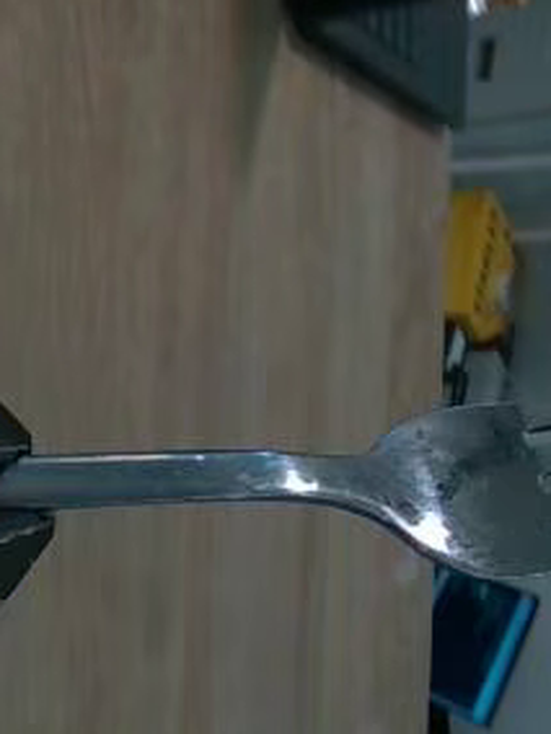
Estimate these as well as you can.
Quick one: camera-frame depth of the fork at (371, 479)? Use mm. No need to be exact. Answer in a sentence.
It's about 126 millimeters away.
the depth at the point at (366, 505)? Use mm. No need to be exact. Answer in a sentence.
It's roughly 124 millimeters from the lens.
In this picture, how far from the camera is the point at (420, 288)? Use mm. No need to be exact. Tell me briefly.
571 millimeters or so.
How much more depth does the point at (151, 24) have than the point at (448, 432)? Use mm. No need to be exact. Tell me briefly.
By about 218 millimeters.
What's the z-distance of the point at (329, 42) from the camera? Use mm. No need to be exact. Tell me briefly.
455 millimeters from the camera.
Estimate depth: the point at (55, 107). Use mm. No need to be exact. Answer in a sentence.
It's roughly 311 millimeters from the lens.
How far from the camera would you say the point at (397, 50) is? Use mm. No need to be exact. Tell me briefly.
506 millimeters from the camera.
